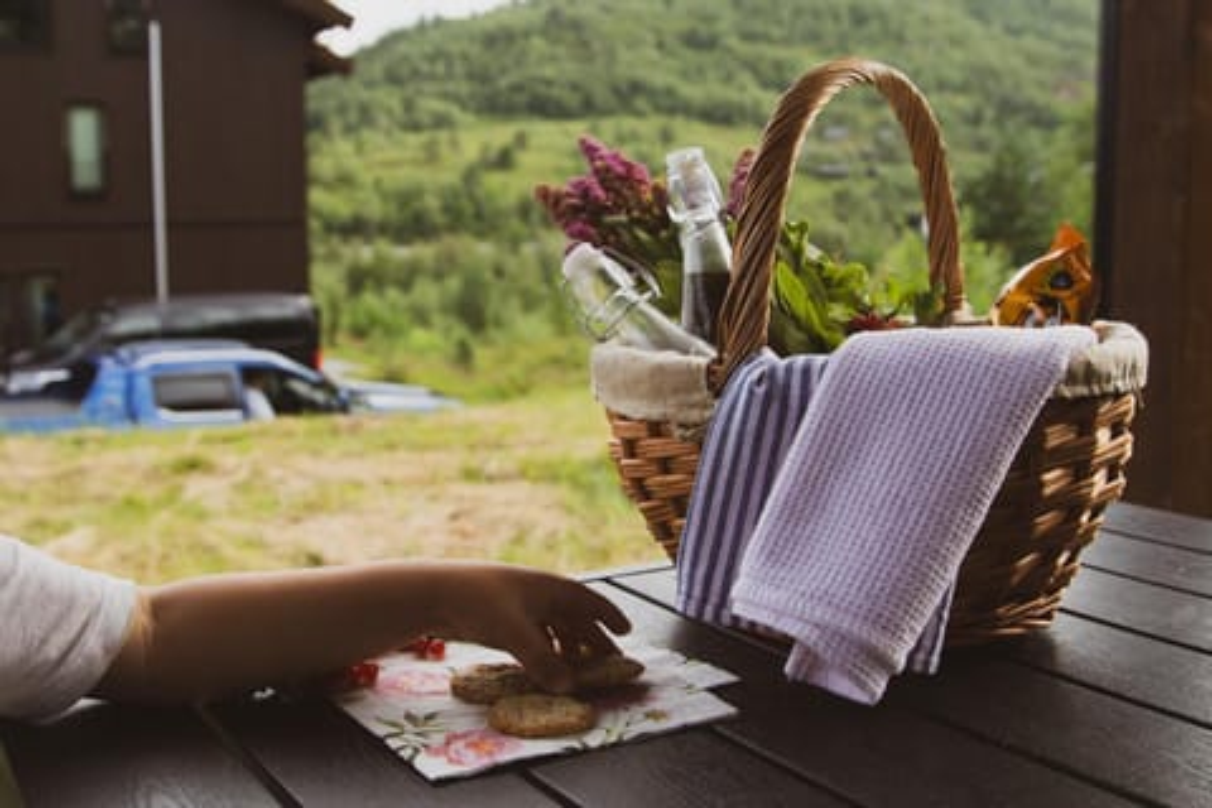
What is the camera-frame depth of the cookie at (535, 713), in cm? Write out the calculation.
Edges: (487, 715), (596, 715)
True size parallel to the image plane ≈ 5.8 cm
Size in the image = 596 − 487 = 109 px
Focal length ≈ 1510 px
Depth = focal length × true size ÷ size in the image = 1510 × 5.8 ÷ 109 = 80.3 cm
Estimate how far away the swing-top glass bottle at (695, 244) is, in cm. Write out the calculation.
Edges: (691, 147), (711, 344)
True size parallel to the image plane ≈ 13.5 cm
Size in the image = √((711 − 691)² + (344 − 147)²) = 198 px
Depth = focal length × true size ÷ size in the image = 1510 × 13.5 ÷ 198 = 103.0 cm
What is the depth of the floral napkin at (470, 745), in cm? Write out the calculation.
Edges: (365, 730), (716, 667)
True size parallel to the image plane ≈ 19.6 cm
Size in the image = √((716 − 365)² + (730 − 667)²) = 357 px
Depth = focal length × true size ÷ size in the image = 1510 × 19.6 ÷ 357 = 82.9 cm
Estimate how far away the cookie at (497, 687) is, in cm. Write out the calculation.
Edges: (452, 694), (525, 671)
True size parallel to the image plane ≈ 4.4 cm
Size in the image = √((525 − 452)² + (694 − 671)²) = 77 px
Depth = focal length × true size ÷ size in the image = 1510 × 4.4 ÷ 77 = 86.3 cm
